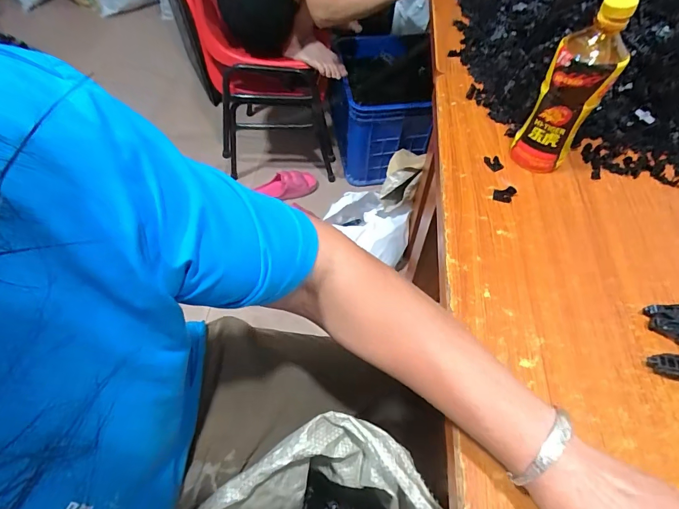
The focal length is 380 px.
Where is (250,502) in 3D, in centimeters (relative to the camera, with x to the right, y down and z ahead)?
(-9.7, 27.1, 41.5)

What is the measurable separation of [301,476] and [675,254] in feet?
1.659

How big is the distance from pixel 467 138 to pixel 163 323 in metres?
0.479

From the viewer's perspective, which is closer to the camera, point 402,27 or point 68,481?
point 68,481

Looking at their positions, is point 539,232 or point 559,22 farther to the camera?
point 559,22

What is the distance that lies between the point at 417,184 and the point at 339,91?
35.4cm

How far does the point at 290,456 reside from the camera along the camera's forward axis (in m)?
0.386

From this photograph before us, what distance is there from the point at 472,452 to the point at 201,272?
267 millimetres

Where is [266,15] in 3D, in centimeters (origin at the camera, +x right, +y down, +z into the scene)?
(-20.5, -67.4, 107.2)

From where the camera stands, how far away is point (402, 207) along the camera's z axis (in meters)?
1.050

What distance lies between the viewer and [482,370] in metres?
0.280

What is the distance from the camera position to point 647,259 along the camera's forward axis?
43.4cm

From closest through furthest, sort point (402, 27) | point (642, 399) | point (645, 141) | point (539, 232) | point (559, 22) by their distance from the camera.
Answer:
point (642, 399), point (539, 232), point (645, 141), point (559, 22), point (402, 27)

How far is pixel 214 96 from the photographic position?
5.654ft

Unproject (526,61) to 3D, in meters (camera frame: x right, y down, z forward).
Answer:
(0.293, -0.302, 0.596)

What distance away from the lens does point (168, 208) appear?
20.6cm

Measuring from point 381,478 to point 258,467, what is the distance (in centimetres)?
13.4

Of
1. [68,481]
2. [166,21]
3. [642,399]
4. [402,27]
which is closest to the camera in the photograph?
[68,481]

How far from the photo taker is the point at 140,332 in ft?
0.770

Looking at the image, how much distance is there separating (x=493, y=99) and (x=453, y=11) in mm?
340

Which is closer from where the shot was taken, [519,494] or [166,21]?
[519,494]

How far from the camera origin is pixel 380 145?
1.220 meters

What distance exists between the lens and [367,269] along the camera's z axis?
0.978 ft
